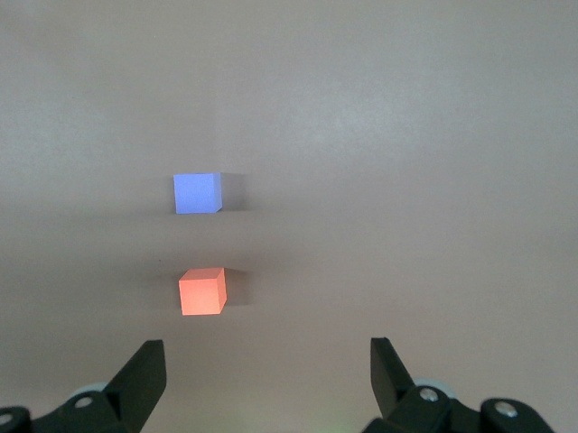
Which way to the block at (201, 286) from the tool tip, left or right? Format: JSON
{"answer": "left"}
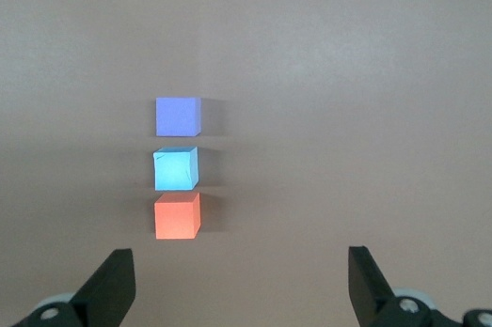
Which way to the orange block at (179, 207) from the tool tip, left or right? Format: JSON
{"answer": "left"}
